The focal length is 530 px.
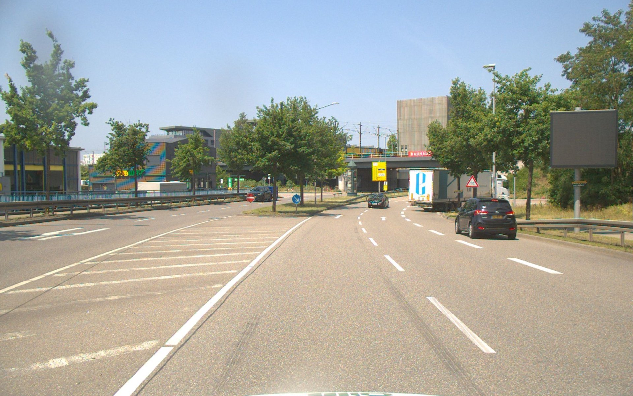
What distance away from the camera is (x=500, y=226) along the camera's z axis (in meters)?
20.2

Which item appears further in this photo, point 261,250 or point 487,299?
point 261,250

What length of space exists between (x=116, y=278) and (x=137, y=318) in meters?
3.30

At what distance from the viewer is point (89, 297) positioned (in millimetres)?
7734

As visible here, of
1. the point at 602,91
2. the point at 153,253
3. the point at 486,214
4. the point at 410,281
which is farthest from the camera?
the point at 602,91

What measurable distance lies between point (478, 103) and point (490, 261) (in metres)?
23.6

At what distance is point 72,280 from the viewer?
9.22 m

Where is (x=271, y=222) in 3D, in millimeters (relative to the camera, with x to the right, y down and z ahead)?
(-2684, 1425, 28384)

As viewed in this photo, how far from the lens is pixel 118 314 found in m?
6.76

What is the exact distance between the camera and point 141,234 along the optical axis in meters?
18.9

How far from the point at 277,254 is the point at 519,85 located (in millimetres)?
15224

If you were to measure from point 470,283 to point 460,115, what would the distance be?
2801cm

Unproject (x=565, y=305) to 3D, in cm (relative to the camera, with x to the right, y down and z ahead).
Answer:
(361, 155, 788)

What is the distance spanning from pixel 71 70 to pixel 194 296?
73.0 feet

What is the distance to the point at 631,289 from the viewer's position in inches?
367

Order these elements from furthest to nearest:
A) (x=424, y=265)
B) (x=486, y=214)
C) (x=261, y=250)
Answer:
(x=486, y=214)
(x=261, y=250)
(x=424, y=265)

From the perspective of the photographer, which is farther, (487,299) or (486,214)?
(486,214)

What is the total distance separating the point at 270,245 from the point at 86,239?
5.77m

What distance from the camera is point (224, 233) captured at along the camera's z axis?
20553mm

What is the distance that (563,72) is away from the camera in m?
43.3

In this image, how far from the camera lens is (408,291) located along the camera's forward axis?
8.76 meters

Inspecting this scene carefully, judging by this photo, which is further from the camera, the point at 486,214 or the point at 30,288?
the point at 486,214

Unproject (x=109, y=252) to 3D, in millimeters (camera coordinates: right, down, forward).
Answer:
(-5382, 1389, 13502)
